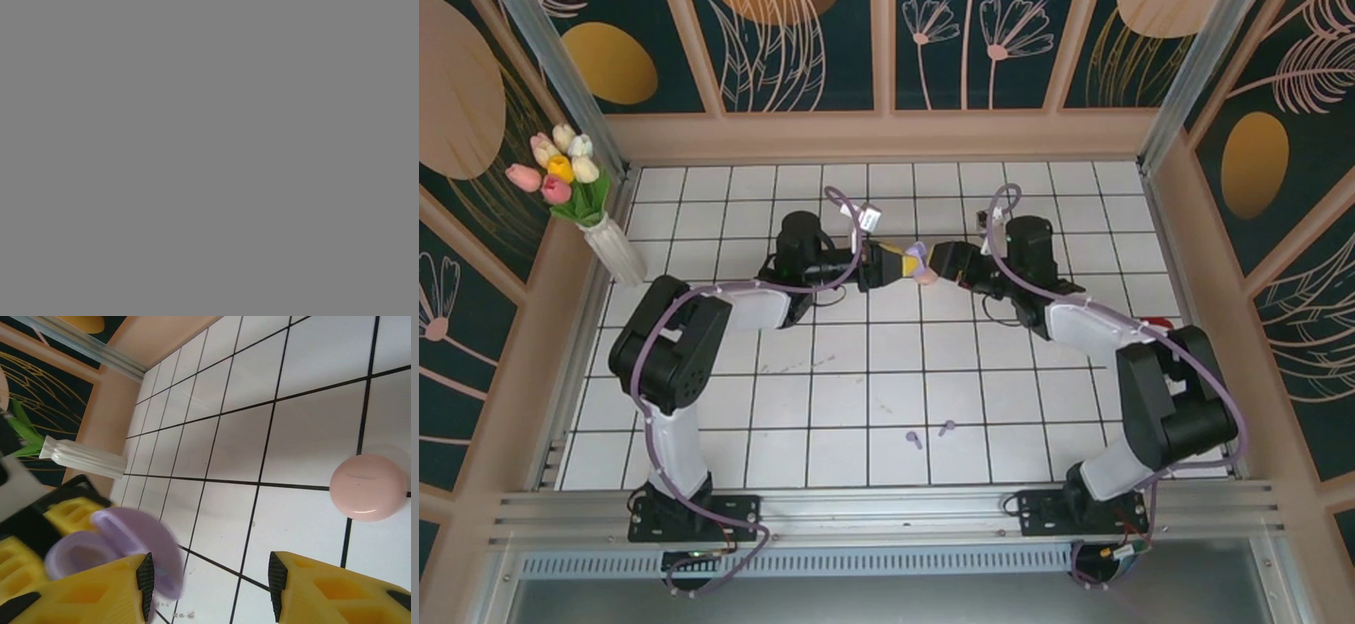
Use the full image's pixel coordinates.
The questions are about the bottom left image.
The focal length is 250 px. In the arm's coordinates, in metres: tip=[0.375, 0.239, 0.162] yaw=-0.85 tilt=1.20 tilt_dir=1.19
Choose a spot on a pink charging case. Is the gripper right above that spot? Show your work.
Pink charging case: at (368, 487)
Where the gripper would land: (372, 588)
Offset right in the picture ≈ 0.025 m
Offset up in the picture ≈ 0.062 m
Picture right, in the arm's axes = (cos(yaw), sin(yaw)) = (cos(-0.85), sin(-0.85)) = (0.660, -0.751)
Picture up, in the arm's axes = (-sin(yaw), cos(yaw)) = (0.751, 0.660)
Move = offset right × picture right + offset up × picture up = 0.025 × (0.660, -0.751) + 0.062 × (0.751, 0.660) = (0.063, 0.022) m
New position = tip + move = (0.375, 0.239) + (0.063, 0.022) = (0.438, 0.261) m
Distance to move = √(0.063² + 0.022²) = 0.067 m
Lined up (within 0.02 m)? 0.067 ≥ 0.02, so no
